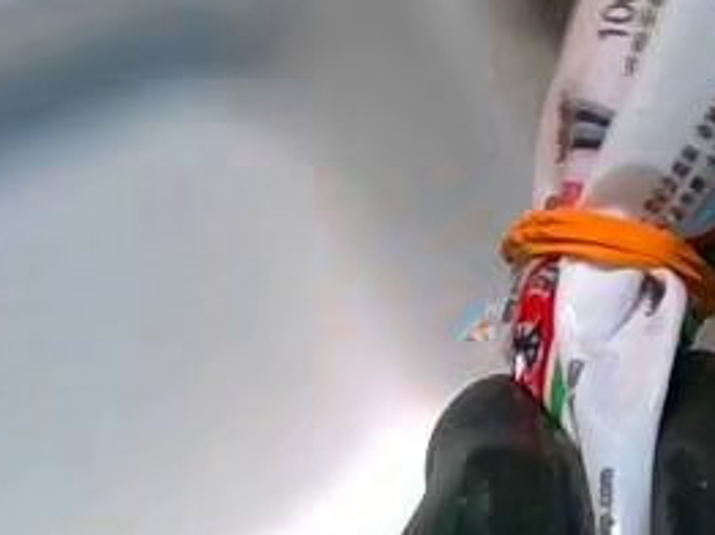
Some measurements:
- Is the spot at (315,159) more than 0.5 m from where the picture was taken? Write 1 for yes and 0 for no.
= 0
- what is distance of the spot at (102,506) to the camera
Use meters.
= 0.247
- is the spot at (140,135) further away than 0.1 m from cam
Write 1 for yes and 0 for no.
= 1
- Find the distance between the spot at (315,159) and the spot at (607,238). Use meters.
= 0.185
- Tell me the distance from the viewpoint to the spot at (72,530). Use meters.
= 0.244
